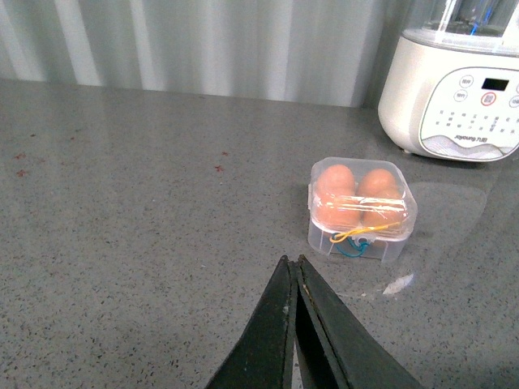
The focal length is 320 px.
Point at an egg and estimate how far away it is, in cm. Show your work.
Location: (379, 180)
Edges: (358, 190), (392, 175)
Span in the image = sqrt((392 - 358)^2 + (190 - 175)^2) = 37 px
Real span: about 4.0 cm
Distance = focal length * real span / span in the image = 320 * 4.0 / 37 = 34.6 cm
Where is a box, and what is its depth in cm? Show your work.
Location: (362, 208)
Edges: (308, 205), (416, 213)
Span in the image = sqrt((416 - 308)^2 + (213 - 205)^2) = 108 px
Real span: about 9.9 cm
Distance = focal length * real span / span in the image = 320 * 9.9 / 108 = 29.3 cm
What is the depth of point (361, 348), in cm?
6.3
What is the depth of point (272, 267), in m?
0.307
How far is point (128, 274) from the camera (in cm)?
28.8
